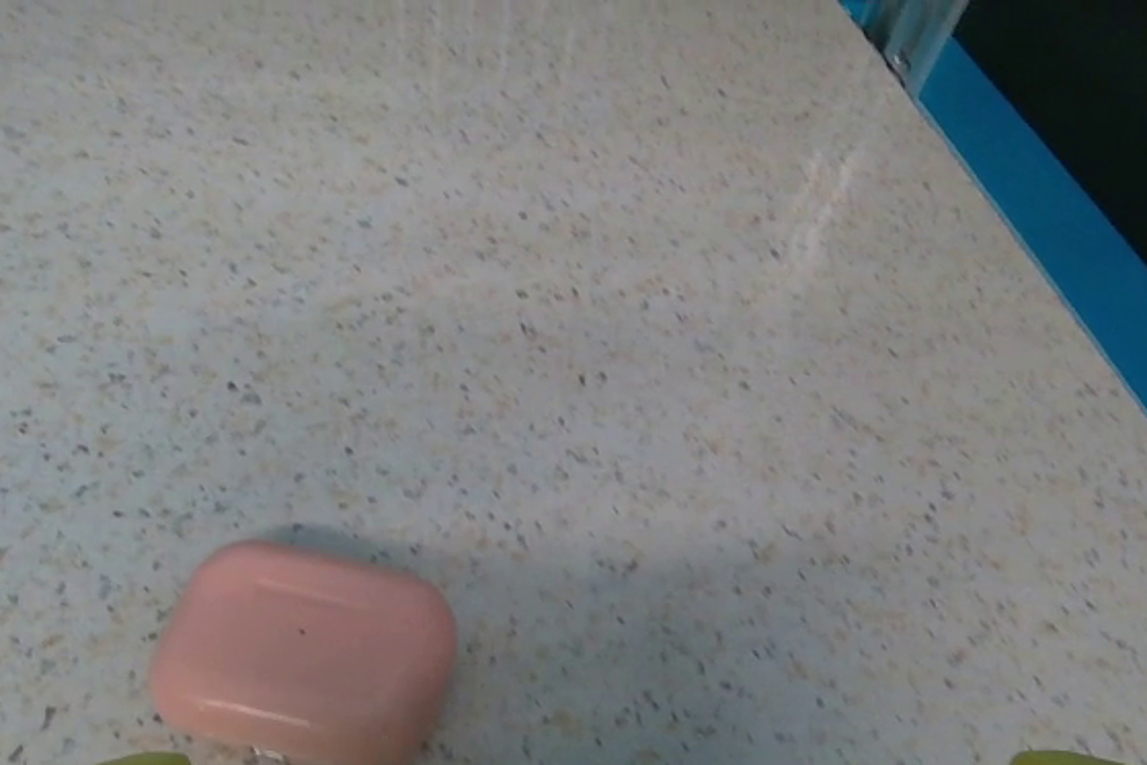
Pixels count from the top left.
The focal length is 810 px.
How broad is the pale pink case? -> About 0.058 meters.
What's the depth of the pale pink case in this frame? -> About 0.162 meters.
